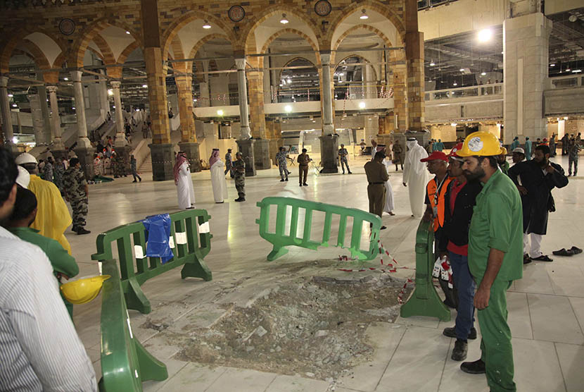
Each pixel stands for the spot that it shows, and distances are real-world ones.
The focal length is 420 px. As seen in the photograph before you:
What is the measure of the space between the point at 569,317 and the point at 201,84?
26948 millimetres

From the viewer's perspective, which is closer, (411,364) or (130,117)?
(411,364)

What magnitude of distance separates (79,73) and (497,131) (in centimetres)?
2677

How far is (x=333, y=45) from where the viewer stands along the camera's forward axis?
21.9 metres

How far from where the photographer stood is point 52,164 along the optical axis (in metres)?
17.7

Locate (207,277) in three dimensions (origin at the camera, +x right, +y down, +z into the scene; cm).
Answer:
(-99, 95, 486)

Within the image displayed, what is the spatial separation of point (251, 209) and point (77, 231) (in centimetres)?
368

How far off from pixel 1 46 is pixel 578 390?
972 inches

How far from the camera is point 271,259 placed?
5598 millimetres

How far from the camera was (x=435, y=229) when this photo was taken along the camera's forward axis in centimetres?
371

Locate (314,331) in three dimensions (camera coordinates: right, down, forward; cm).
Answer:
(20, 119, 371)

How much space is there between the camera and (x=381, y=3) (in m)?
17.6

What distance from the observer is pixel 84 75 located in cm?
2995

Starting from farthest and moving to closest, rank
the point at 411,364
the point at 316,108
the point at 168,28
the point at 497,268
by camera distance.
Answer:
the point at 316,108
the point at 168,28
the point at 411,364
the point at 497,268

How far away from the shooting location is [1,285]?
1.16 metres

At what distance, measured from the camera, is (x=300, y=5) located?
59.6 ft

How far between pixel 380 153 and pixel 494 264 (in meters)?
4.57

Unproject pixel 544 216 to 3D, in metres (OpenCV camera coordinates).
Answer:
(3.04, 0.25, 5.02)

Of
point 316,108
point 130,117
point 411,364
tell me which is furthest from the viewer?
point 130,117

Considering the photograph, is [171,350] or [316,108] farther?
[316,108]

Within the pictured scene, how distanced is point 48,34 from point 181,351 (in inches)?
831

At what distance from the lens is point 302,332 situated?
370cm

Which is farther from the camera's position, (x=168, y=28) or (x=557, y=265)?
(x=168, y=28)
